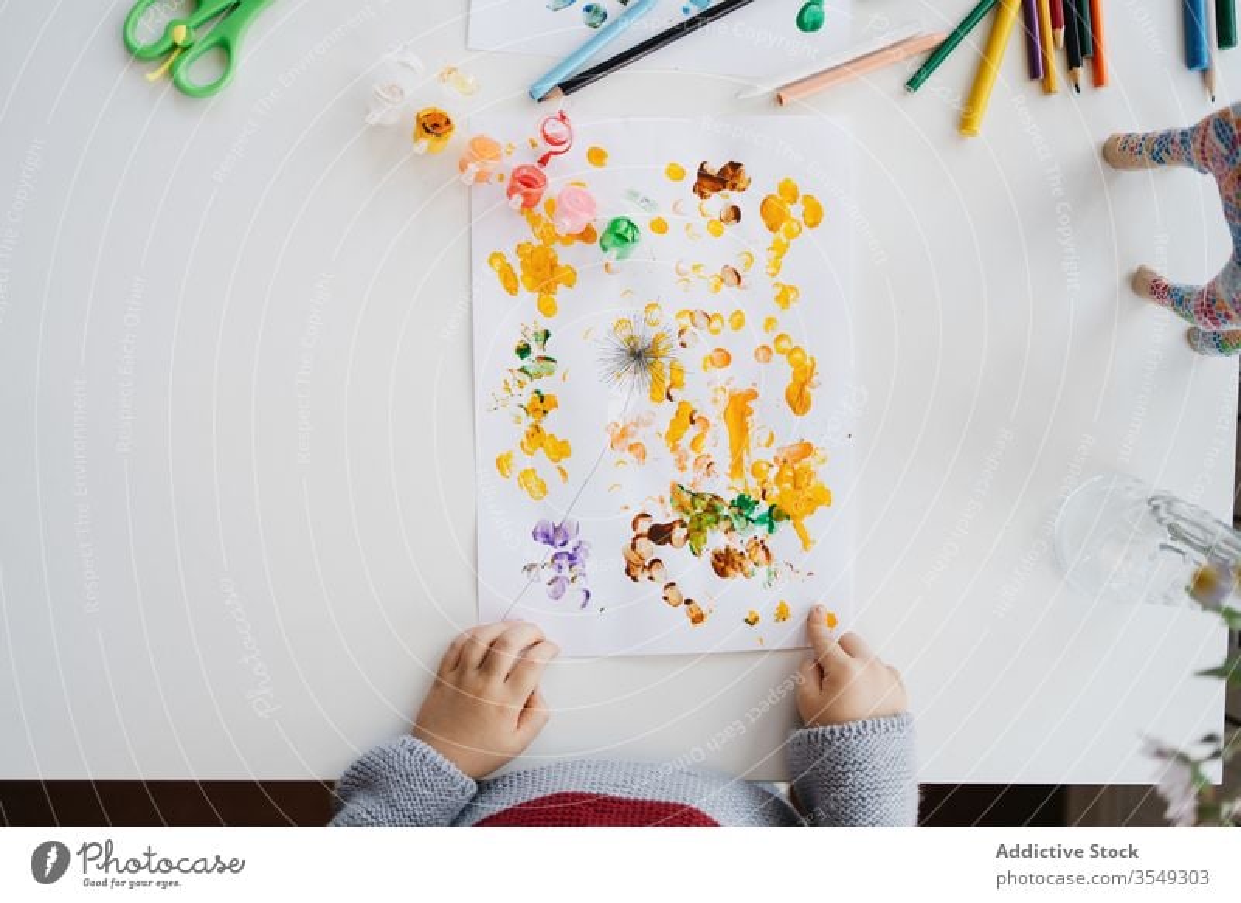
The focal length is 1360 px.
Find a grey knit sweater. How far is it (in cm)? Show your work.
Location: (644, 790)
Opposite edges: (337, 799), (914, 781)
Size in the image = sqrt((914 - 337)**2 + (799 - 781)**2) = 577 px
Physical size ~ 32.3 cm
Depth = focal length * physical size / size in the image = 1360 * 32.3 / 577 = 76.1 cm
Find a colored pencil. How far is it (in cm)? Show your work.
Location: (835, 61)
Opposite edges: (739, 100), (920, 28)
Size in the image = sqrt((920 - 739)**2 + (100 - 28)**2) = 195 px
Physical size ~ 10.9 cm
Depth = focal length * physical size / size in the image = 1360 * 10.9 / 195 = 76.0 cm
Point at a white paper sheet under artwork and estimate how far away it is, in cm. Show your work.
Location: (700, 442)
Opposite edges: (649, 652), (691, 121)
Size in the image = sqrt((691 - 649)**2 + (652 - 121)**2) = 533 px
Physical size ~ 30.0 cm
Depth = focal length * physical size / size in the image = 1360 * 30.0 / 533 = 76.5 cm
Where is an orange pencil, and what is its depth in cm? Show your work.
Location: (860, 67)
Opposite edges: (776, 98), (945, 34)
Size in the image = sqrt((945 - 776)**2 + (98 - 34)**2) = 181 px
Physical size ~ 10.0 cm
Depth = focal length * physical size / size in the image = 1360 * 10.0 / 181 = 75.1 cm
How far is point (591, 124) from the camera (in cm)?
75.4
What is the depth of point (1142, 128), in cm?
76.9
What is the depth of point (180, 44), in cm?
74.1
